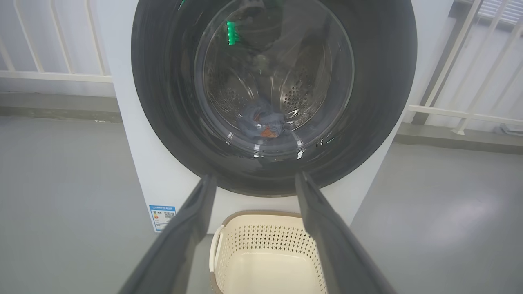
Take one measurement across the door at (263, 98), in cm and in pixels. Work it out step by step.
Actual size ~ 48.3 cm
Edge pixels: (139, 98), (407, 98)
Apparent size = 407 - 139 = 268 px
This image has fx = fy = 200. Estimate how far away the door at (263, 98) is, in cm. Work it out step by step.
Depth = focal length * actual size / apparent size = 200 * 48.3 / 268 = 36.0 cm
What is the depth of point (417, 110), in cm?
145.7
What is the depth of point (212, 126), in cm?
41.0
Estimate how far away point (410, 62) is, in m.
0.33
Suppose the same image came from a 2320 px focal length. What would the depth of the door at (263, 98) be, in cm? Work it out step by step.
Depth = focal length * actual size / apparent size = 2320 * 48.3 / 268 = 418.1 cm
